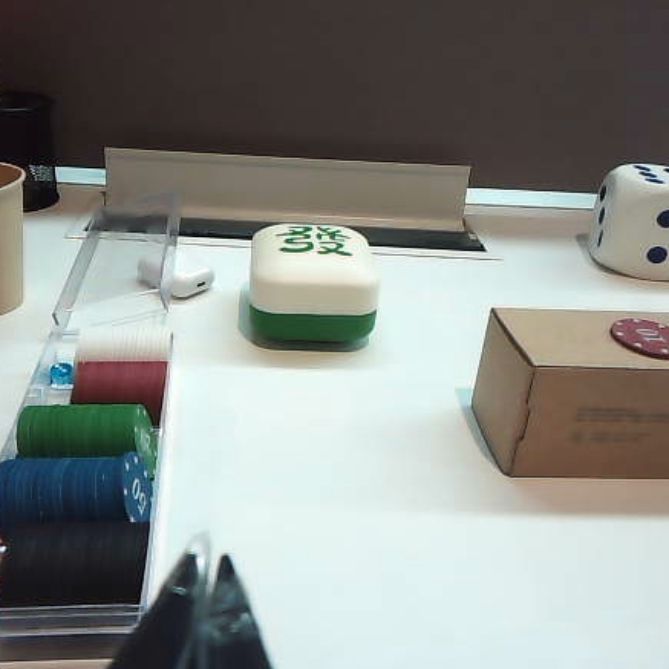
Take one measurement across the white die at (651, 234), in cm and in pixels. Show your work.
Actual span ≈ 10.0 cm
Edges: (643, 278), (666, 167)
Span in the image = sqrt((666 - 643)^2 + (278 - 167)^2) = 113 px
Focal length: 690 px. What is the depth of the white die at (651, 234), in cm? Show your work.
Depth = focal length * actual span / span in the image = 690 * 10.0 / 113 = 61.1 cm
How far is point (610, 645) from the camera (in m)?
0.276
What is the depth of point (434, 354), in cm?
47.2
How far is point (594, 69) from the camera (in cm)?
68.6
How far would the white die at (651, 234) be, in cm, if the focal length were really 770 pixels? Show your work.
Depth = focal length * actual span / span in the image = 770 * 10.0 / 113 = 68.1 cm
